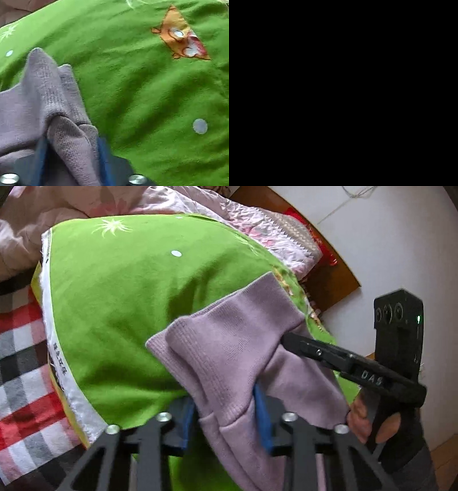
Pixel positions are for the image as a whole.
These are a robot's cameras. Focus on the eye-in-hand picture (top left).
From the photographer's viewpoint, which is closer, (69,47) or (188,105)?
(188,105)

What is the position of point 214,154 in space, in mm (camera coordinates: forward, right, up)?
(106, 63, -36)

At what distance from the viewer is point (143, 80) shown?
140mm

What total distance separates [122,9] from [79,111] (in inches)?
4.74

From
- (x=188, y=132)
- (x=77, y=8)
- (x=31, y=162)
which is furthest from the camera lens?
(x=77, y=8)

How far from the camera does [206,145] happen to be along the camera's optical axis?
0.360 feet

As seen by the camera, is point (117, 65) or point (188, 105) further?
point (117, 65)

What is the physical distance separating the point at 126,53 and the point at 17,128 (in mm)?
102

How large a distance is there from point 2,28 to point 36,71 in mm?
247

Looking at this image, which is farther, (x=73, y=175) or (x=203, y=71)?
(x=203, y=71)

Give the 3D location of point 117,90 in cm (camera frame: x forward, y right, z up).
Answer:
(13.9, 0.2, 0.2)

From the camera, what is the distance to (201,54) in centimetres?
14.3

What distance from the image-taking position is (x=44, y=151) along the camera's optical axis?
98 millimetres

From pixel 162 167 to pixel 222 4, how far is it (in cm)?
17.6

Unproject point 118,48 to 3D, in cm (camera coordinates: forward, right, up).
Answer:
(16.3, 0.4, 3.7)

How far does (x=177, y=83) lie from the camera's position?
0.435 ft

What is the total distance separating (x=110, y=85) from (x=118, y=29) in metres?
0.063

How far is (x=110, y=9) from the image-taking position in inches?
7.69

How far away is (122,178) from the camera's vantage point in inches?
3.26

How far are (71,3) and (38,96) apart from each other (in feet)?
0.510

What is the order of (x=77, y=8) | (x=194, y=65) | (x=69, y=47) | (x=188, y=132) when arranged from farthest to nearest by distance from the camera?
(x=77, y=8)
(x=69, y=47)
(x=194, y=65)
(x=188, y=132)

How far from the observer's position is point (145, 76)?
141 mm

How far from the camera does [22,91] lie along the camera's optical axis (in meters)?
0.148
